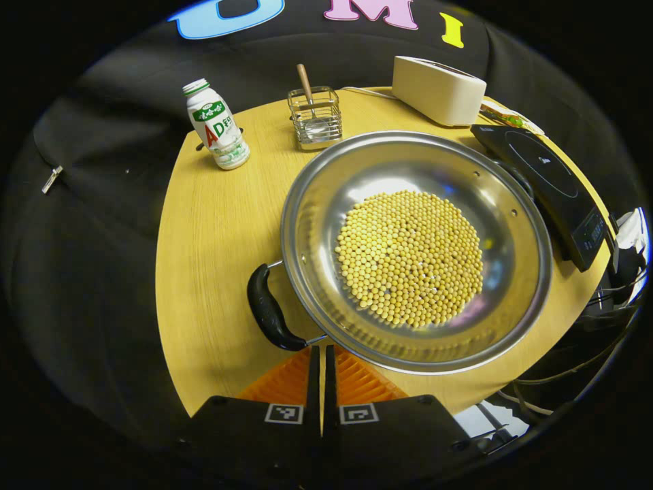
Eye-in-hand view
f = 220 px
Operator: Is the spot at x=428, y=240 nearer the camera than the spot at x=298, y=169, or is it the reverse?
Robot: the spot at x=428, y=240
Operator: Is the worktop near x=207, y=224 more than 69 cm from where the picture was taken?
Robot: no
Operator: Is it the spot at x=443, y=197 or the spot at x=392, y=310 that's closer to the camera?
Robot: the spot at x=392, y=310
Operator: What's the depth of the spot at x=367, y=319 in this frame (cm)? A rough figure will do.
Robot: approximately 19 cm
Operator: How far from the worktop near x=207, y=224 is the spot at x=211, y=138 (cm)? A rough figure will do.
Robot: approximately 15 cm
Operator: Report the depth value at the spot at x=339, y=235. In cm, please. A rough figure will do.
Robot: approximately 23 cm
